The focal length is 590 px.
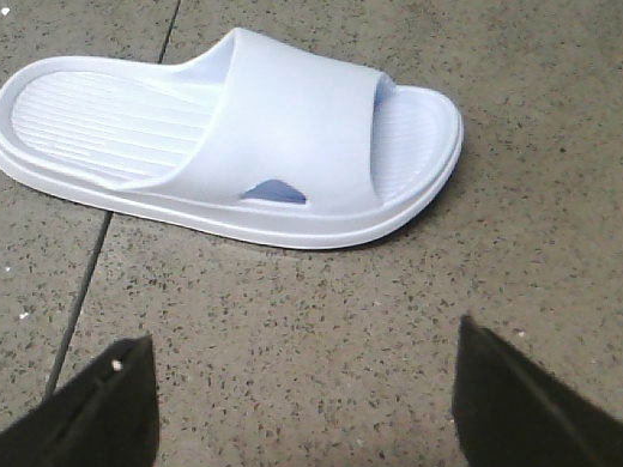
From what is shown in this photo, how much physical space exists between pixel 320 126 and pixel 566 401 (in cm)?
20.4

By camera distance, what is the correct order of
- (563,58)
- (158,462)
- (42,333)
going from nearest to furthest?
(158,462) < (42,333) < (563,58)

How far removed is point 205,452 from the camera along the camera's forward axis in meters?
0.236

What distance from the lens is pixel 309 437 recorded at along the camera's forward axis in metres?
0.242

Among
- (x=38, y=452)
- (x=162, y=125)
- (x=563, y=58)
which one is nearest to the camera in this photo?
(x=38, y=452)

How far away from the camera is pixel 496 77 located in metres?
0.366

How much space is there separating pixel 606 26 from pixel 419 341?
271mm

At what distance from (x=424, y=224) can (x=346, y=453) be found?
12.0 cm

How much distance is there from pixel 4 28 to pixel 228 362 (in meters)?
0.270

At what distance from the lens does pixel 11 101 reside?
0.975 feet

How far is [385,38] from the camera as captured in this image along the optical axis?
381 millimetres

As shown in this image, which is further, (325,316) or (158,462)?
(325,316)

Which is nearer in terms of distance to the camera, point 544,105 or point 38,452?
point 38,452

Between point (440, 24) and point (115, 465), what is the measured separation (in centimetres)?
36.4

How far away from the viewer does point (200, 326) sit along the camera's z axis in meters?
0.265

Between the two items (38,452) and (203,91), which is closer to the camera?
(38,452)

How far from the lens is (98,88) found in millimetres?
309

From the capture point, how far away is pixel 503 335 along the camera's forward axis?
27.0cm

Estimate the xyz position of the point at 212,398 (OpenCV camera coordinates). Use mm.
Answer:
(-41, 69, 248)

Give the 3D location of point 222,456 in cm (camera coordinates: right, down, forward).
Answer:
(-3.5, 8.8, 23.6)

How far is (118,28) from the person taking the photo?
1.229ft

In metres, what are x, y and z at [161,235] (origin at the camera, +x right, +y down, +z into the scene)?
(-0.075, 0.001, 0.291)

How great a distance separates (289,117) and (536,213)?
0.454ft
